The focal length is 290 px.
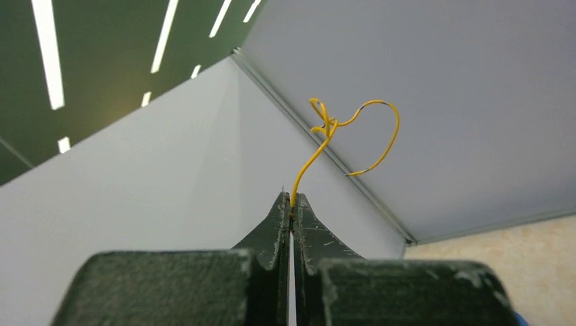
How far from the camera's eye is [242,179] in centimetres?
85.3

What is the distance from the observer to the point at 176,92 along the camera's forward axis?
83.9 centimetres

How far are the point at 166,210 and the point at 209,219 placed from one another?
10.7 centimetres

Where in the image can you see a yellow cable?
(322,147)

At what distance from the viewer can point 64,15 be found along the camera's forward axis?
1798mm

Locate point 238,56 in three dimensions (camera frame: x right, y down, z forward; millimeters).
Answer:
(-187, -366, 1002)

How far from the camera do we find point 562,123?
660 millimetres

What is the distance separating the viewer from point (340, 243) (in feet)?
0.277

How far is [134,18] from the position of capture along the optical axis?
2.242 m

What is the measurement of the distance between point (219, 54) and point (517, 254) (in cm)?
382.0

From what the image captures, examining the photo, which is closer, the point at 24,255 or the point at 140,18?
the point at 24,255

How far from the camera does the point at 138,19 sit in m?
2.283

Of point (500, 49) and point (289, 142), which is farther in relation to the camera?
point (289, 142)

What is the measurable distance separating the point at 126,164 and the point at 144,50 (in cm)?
234.0

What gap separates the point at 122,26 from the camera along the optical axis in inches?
86.81

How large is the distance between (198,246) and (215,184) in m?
0.169

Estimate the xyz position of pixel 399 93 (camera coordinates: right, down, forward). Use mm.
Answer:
(298, -194, 815)

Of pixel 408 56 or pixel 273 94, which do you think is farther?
pixel 273 94
